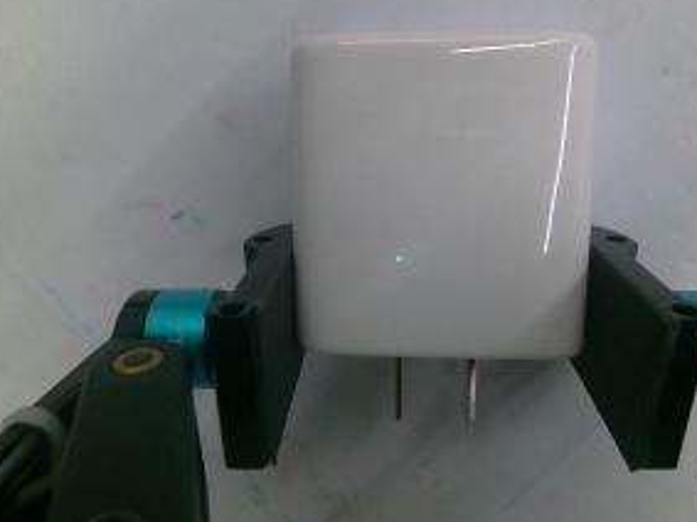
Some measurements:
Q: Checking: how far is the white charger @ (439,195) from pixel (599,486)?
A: From the white charger @ (439,195) to pixel (599,486) it is 77 millimeters.
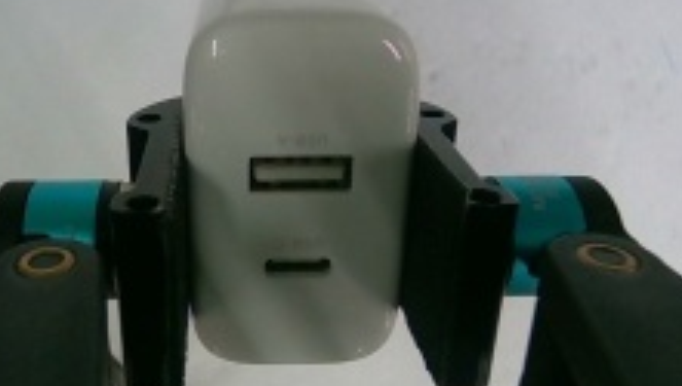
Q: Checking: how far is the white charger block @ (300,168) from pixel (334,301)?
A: From the white charger block @ (300,168) to pixel (334,301) it is 21 millimeters.
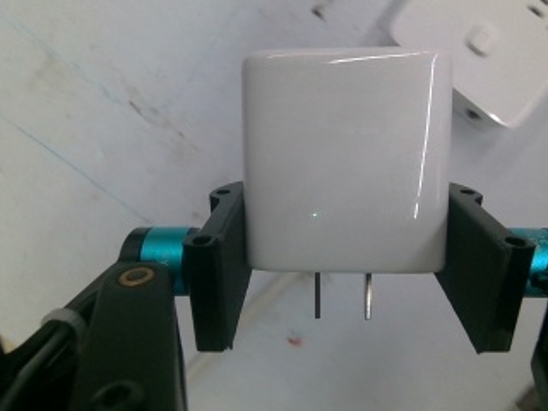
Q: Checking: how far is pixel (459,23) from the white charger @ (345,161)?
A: From pixel (459,23) to the white charger @ (345,161) it is 145 millimeters.
